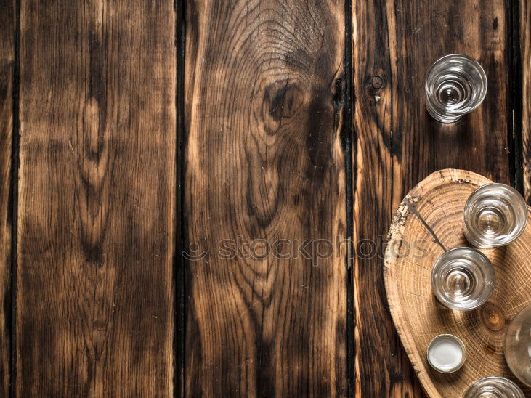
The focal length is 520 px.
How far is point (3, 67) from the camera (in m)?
0.428
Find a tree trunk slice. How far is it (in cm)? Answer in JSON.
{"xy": [486, 326], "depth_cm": 38.8}
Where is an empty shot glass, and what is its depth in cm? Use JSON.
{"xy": [455, 87], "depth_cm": 41.9}
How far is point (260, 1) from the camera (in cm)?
42.3
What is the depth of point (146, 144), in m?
0.423
